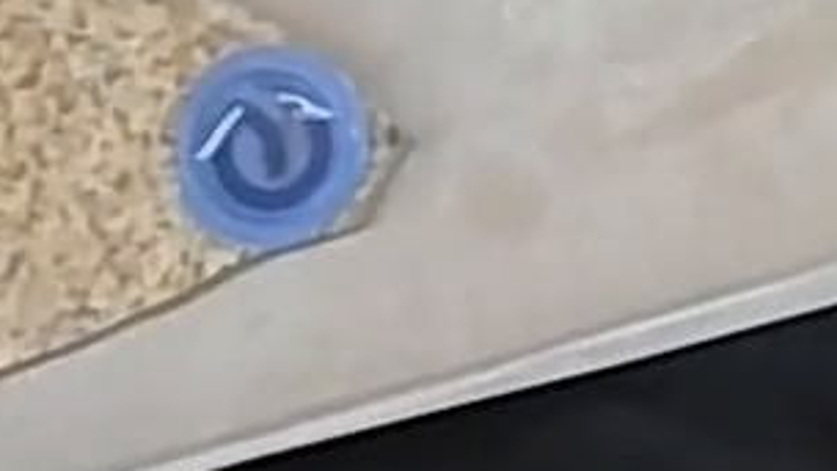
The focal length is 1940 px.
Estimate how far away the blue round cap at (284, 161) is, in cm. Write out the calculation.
Endpoints: (271, 44), (270, 252)
Real span ≈ 3.2 cm
Span in the image = √((271 − 270)² + (252 − 44)²) = 208 px
Distance from the camera = focal length × real span ÷ span in the image = 1940 × 3.2 ÷ 208 = 29.8 cm
